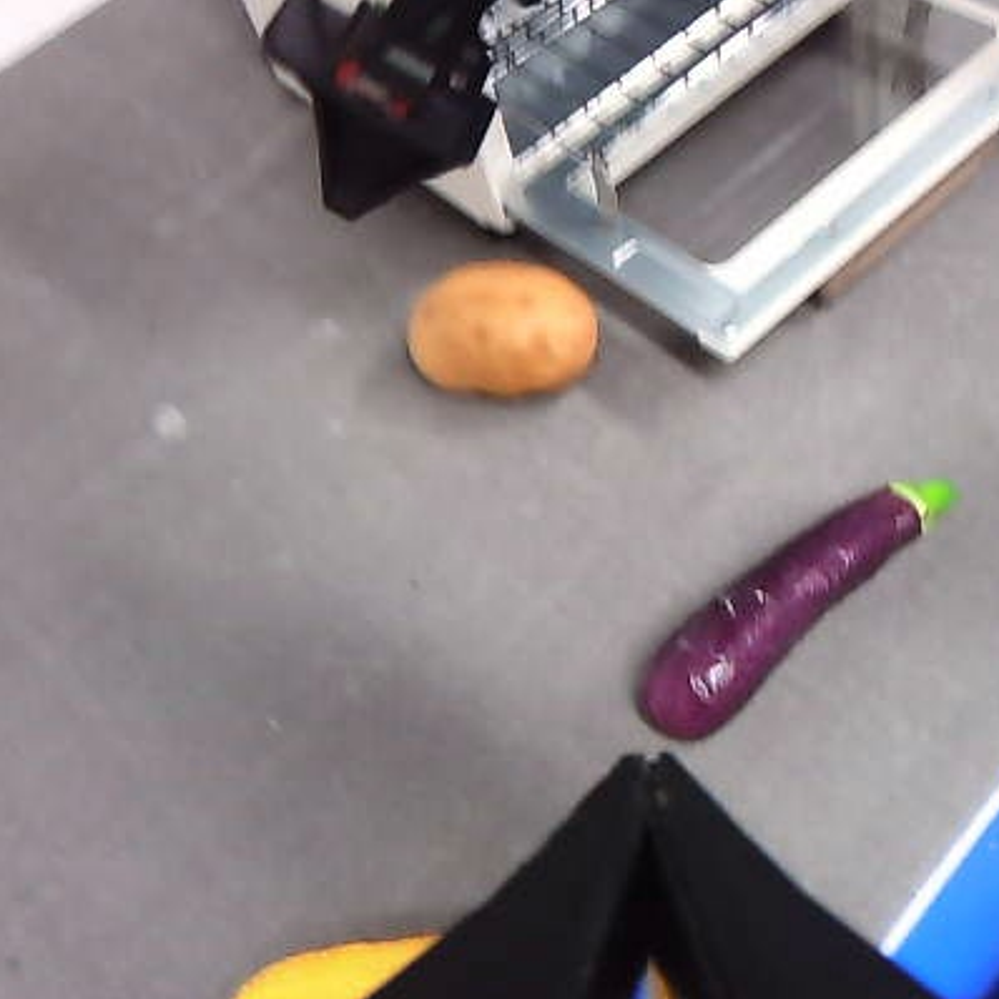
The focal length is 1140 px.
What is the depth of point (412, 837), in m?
0.46
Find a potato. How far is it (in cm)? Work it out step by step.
Pixel: (503, 327)
Opposite edges: (410, 328), (596, 328)
Size in pixels = 596 − 410 = 186 px
Real size ≈ 9.0 cm
Depth = focal length × real size / size in pixels = 1140 × 9.0 / 186 = 55.2 cm
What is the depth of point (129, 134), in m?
0.71
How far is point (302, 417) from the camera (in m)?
0.58
